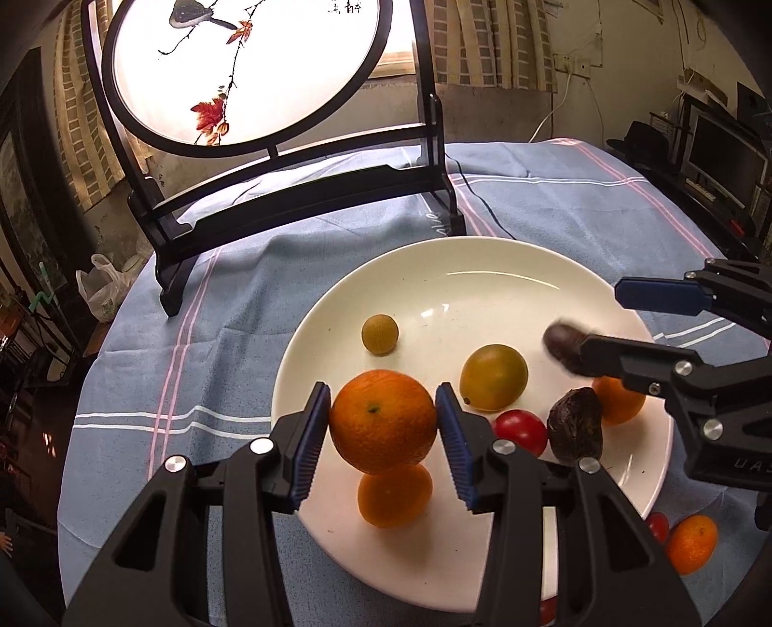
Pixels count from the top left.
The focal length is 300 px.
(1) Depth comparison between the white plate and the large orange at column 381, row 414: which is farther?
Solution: white plate
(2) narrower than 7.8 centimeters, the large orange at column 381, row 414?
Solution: yes
